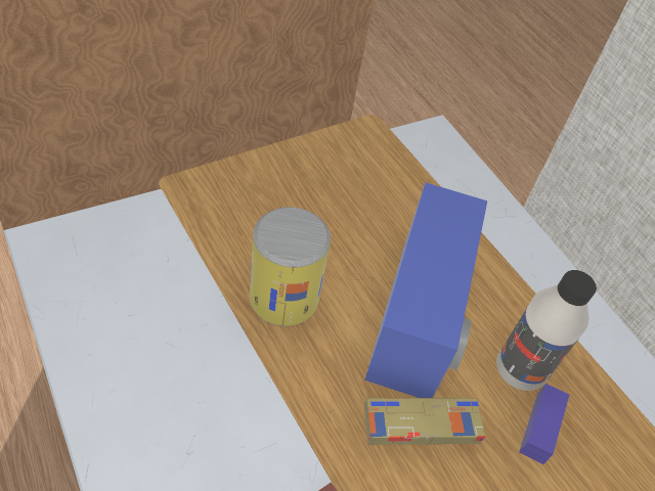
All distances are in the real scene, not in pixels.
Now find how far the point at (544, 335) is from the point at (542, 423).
approximately 9 cm
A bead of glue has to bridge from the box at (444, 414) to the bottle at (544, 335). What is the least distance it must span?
approximately 5 cm
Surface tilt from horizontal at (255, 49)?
approximately 90°
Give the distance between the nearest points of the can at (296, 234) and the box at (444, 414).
approximately 11 cm
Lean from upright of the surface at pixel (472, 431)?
approximately 87°
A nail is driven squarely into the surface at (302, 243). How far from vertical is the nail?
approximately 0°
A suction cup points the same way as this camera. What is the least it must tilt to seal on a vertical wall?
approximately 50°
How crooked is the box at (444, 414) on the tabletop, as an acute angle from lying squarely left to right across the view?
approximately 3°
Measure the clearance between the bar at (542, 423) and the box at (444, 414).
approximately 4 cm
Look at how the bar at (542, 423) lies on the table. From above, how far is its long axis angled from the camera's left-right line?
approximately 64°
